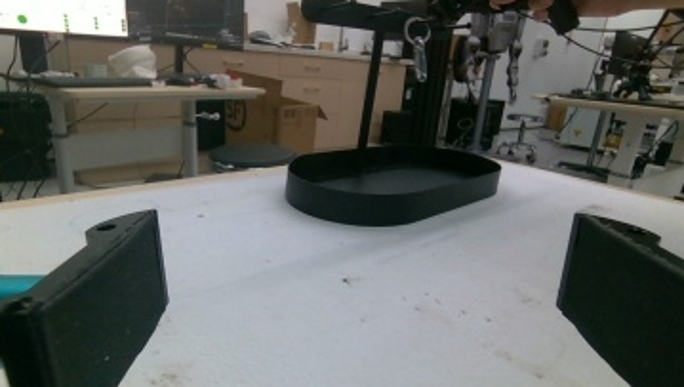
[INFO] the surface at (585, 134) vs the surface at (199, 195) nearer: The surface at (199, 195)
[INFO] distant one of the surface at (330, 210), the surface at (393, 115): The surface at (393, 115)
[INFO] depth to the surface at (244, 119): 2.47 m
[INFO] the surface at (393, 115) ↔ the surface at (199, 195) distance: 3.17 m
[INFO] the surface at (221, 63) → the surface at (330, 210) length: 2.40 m
